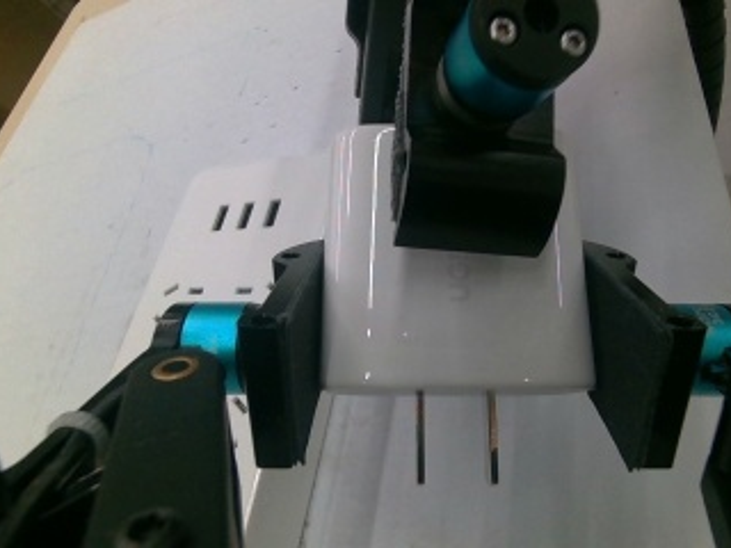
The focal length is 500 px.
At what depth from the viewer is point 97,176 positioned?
35.0 cm

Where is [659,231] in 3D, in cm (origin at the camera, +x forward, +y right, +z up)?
(15.8, 9.8, 1.4)

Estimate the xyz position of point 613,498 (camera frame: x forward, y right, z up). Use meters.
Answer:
(0.131, 0.069, -0.062)

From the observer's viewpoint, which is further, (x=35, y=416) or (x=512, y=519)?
(x=35, y=416)

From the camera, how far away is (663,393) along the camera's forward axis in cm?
7.0

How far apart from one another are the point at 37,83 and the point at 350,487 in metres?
0.513

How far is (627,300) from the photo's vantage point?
7.7 cm

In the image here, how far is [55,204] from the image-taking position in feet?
1.176

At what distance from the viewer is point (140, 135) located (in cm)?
34.8

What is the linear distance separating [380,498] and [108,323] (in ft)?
0.599

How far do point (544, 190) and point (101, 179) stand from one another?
343 mm

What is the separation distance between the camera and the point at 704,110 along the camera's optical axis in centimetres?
16.9

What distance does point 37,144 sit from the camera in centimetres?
41.9

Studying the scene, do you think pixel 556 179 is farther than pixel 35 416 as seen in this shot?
No

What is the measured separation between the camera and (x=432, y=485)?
0.512 ft

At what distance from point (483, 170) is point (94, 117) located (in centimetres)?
40.5

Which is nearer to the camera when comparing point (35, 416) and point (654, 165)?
point (654, 165)

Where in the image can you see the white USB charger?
(451,302)
